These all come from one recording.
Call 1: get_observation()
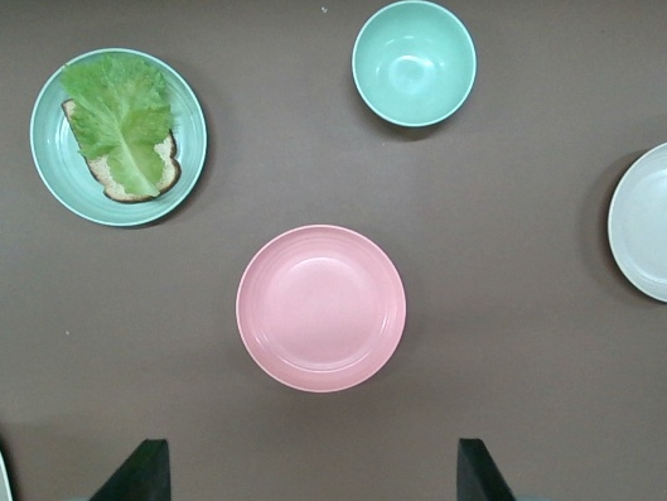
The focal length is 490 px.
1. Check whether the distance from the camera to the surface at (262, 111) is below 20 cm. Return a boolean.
False
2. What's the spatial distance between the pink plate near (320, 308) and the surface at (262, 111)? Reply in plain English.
Straight-line distance, the pink plate near (320, 308) to the surface at (262, 111): 24.2 cm.
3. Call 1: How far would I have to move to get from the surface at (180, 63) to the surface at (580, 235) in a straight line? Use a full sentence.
The actual distance between the surface at (180, 63) and the surface at (580, 235) is close to 51.7 cm.
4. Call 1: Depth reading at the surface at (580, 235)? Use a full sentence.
The surface at (580, 235) has a depth from the camera of 58.4 cm.
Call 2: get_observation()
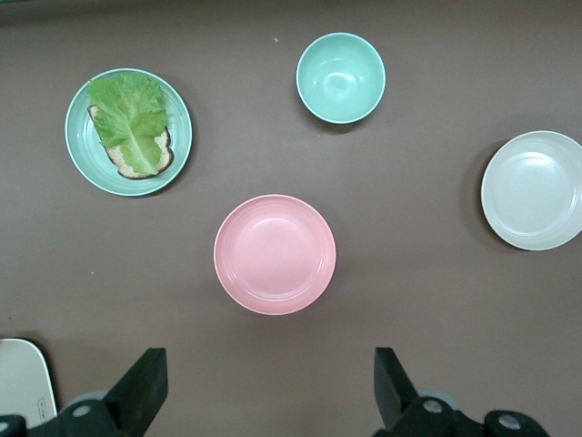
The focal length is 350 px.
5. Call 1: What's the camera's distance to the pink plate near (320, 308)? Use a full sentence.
The z-distance from the camera to the pink plate near (320, 308) is 58.2 cm.
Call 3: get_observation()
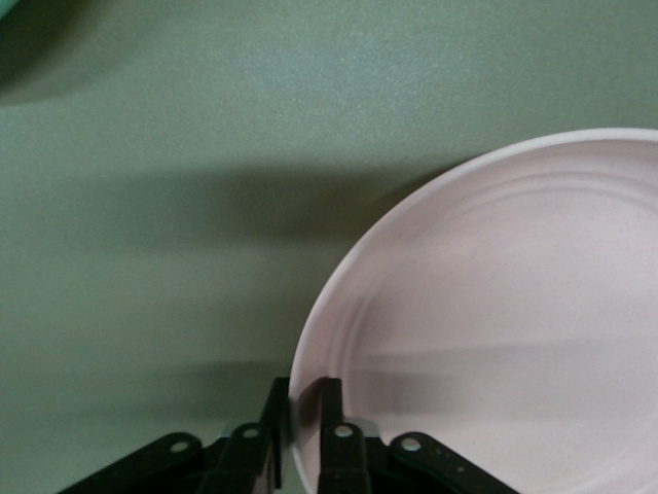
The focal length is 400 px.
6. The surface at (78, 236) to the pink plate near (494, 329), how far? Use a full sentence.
The segment joining the surface at (78, 236) and the pink plate near (494, 329) has a length of 16.2 cm.
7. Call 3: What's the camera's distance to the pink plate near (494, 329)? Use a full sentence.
The pink plate near (494, 329) appears at a camera distance of 15.4 cm.
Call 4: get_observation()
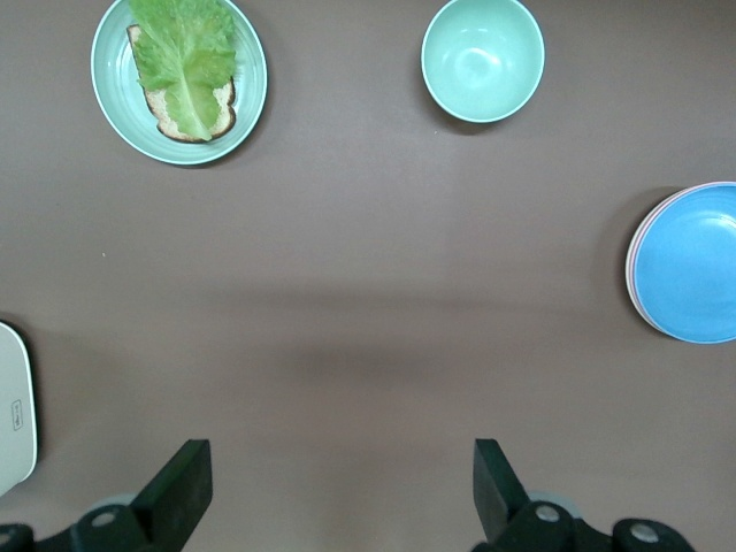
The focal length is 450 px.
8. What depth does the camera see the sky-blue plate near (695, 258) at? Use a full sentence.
The z-distance from the camera to the sky-blue plate near (695, 258) is 55.4 cm.
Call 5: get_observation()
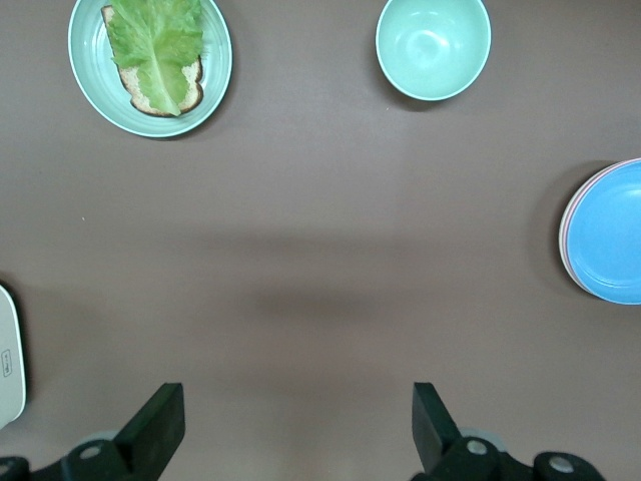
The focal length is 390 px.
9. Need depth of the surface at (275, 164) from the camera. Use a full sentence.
The image puts the surface at (275, 164) at a depth of 52.1 cm.
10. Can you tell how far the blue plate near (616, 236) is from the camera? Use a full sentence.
Seen from the camera, the blue plate near (616, 236) lies at a depth of 53.0 cm.
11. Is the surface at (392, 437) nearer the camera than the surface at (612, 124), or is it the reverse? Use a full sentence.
Of the surface at (392, 437) and the surface at (612, 124), the camera is closer to the surface at (612, 124).
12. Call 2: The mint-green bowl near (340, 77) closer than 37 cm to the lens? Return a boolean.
False
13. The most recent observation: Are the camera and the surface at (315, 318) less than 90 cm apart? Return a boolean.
True
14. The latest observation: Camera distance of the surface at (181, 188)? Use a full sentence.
Along the camera's viewing axis, the surface at (181, 188) is 52.7 cm out.
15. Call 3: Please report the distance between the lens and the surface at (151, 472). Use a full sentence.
The estimated depth of the surface at (151, 472) from the camera is 9.9 cm.
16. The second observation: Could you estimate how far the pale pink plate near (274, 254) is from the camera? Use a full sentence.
From where the picture was taken, the pale pink plate near (274, 254) is about 58.4 cm away.
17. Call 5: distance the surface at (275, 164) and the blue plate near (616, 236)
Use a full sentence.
The vector from the surface at (275, 164) to the blue plate near (616, 236) has a length of 47.7 cm.
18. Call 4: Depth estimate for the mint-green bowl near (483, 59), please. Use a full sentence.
From where the picture was taken, the mint-green bowl near (483, 59) is about 51.6 cm away.
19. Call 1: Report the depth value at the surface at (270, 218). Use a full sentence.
The camera sees the surface at (270, 218) at a depth of 58.7 cm.
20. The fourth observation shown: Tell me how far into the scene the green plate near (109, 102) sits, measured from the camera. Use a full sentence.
The camera depth at the green plate near (109, 102) is 51.1 cm.
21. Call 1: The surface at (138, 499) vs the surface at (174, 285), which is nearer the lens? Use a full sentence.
Between the surface at (138, 499) and the surface at (174, 285), the lens is nearest to the surface at (138, 499).
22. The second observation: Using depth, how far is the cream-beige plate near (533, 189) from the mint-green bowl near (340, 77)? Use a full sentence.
A string stretched from the cream-beige plate near (533, 189) to the mint-green bowl near (340, 77) would measure 36.7 cm.
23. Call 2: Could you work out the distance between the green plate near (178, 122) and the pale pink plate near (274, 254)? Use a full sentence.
Taking depth into account, the green plate near (178, 122) and the pale pink plate near (274, 254) are 26.4 cm apart.
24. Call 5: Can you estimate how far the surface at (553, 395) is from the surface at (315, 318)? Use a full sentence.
A string stretched from the surface at (315, 318) to the surface at (553, 395) would measure 39.0 cm.
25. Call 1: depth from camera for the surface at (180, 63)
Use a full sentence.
Along the camera's viewing axis, the surface at (180, 63) is 57.8 cm out.
